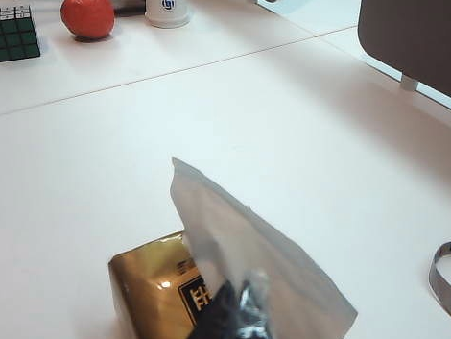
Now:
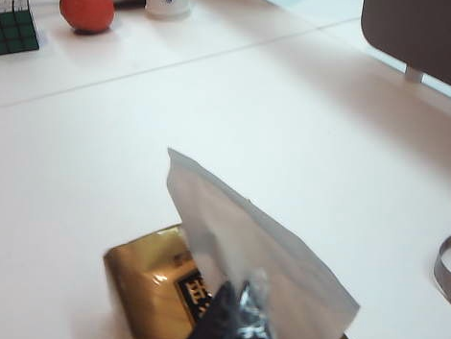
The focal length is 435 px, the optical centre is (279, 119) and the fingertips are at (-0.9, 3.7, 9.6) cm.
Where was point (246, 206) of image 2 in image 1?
[246, 214]
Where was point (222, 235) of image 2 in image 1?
[224, 243]
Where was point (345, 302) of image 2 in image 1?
[344, 310]
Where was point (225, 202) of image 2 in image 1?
[227, 209]
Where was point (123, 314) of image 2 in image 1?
[129, 320]
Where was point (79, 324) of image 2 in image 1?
[84, 330]
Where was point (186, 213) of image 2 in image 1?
[189, 221]
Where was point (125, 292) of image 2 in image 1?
[131, 298]
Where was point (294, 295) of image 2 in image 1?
[294, 301]
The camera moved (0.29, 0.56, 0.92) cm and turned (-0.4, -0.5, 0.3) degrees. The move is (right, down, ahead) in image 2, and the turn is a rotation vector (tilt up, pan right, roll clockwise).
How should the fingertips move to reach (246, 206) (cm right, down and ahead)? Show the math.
Same point in image 1: (246, 214)
Lens distortion: small
Corrected for the turn = (246, 214) rotated by (0.4, 0.5, -0.3) degrees = (250, 211)
Shift in y = 211 − 206 = 5 px, too small to triangulate
Depth ≈ 23.5 cm
Right of the camera = (x − centre x) × depth ÷ focal length = (246 − 279) × 23.5 ÷ 435 = -1.8 cm
Down from the camera = (y − centre y) × depth ÷ focal length = (206 − 119) × 23.5 ÷ 435 = 4.7 cm
From the fingertips = (right, down, depth) − fingertips = (-1.8, 4.7, 23.5) − (-0.9, 3.7, 9.6) = (-0.9, 1.0, 13.9) cm
Between the fingers? no
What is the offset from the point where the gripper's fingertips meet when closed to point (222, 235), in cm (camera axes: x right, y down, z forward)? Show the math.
Same point in image 1: (224, 243)
Lens distortion: small
Corrected for the turn = (224, 243) rotated by (0.4, 0.5, -0.3) degrees = (229, 240)
Shift in x = 229 − 222 = 7 px, too small to triangulate
Depth ≈ 23.0 cm
Right of the camera = (x − centre x) × depth ÷ focal length = (222 − 279) × 23.0 ÷ 435 = -3.0 cm
Down from the camera = (y − centre y) × depth ÷ focal length = (235 − 119) × 23.0 ÷ 435 = 6.1 cm
From the fingertips = (right, down, depth) − fingertips = (-3.0, 6.1, 23.0) − (-0.9, 3.7, 9.6) = (-2.1, 2.4, 13.4) cm
Between the fingers? no
